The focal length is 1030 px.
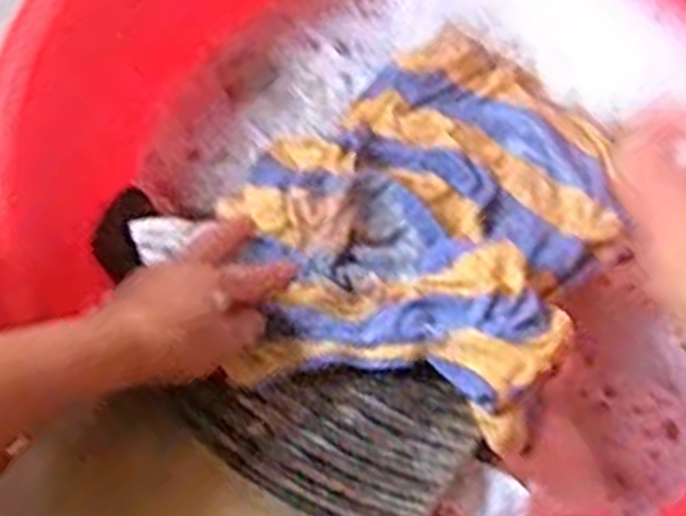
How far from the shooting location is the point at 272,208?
0.64m

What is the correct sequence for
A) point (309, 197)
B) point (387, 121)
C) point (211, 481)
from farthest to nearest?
point (387, 121), point (309, 197), point (211, 481)

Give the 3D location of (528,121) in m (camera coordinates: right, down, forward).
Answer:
(0.132, -0.096, 0.728)

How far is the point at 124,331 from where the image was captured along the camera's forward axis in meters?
0.49

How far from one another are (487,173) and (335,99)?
15.5cm

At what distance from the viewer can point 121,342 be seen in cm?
48.4

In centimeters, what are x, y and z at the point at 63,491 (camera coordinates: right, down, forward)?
(-14.1, 11.8, 52.0)

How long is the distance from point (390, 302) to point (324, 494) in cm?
11.8

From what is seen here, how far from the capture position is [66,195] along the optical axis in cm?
67.8

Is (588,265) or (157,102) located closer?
(588,265)

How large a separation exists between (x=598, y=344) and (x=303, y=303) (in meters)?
0.24

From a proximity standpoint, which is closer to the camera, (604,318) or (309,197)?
(309,197)

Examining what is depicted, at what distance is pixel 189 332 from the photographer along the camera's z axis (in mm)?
521

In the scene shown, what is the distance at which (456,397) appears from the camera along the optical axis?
1.945 ft

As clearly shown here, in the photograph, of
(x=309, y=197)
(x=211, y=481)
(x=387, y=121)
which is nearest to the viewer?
(x=211, y=481)

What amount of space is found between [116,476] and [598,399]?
0.35 metres

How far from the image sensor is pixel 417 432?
581 millimetres

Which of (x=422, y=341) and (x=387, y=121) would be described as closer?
(x=422, y=341)

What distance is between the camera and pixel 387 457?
56.9 cm

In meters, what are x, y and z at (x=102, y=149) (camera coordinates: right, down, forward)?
(-0.165, -0.074, 0.709)

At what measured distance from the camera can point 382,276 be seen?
23.73 inches

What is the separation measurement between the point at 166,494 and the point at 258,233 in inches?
6.70

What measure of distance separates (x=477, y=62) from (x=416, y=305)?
235 mm
